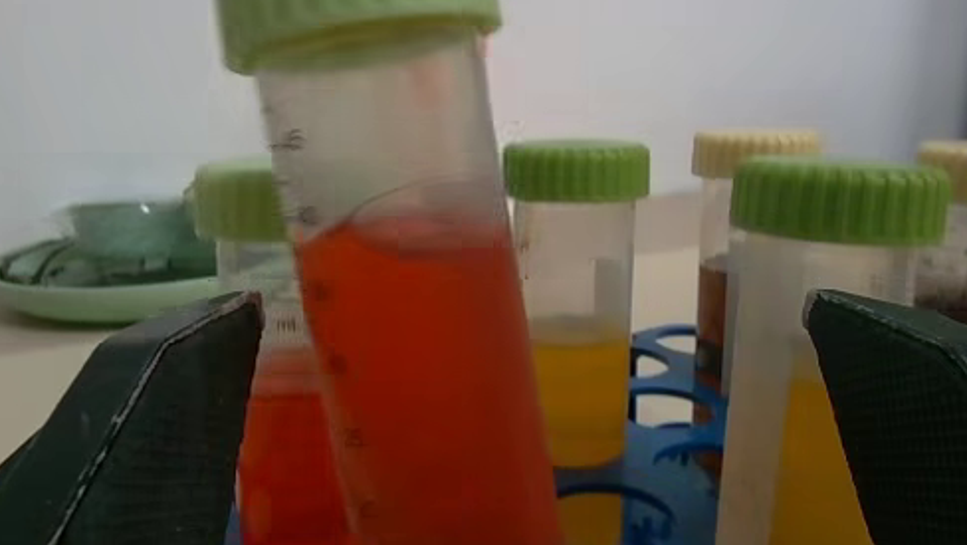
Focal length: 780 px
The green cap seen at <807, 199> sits 12.8 cm from the camera.
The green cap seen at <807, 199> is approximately 1.3 cm in width.
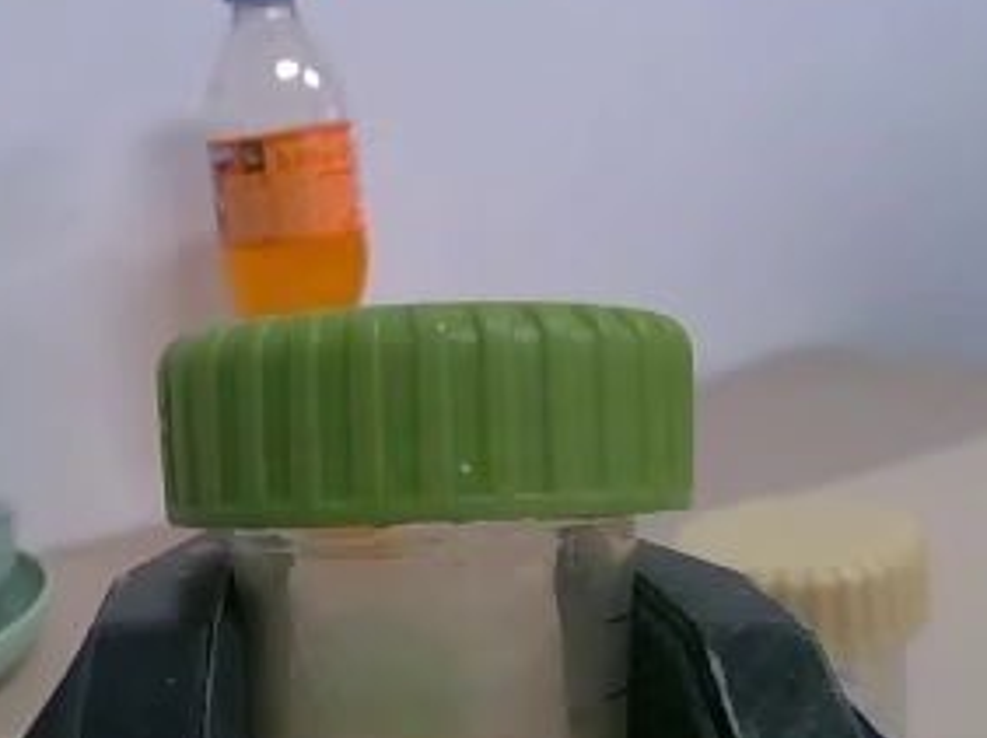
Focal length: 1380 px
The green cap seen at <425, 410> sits 7.7 cm from the camera.
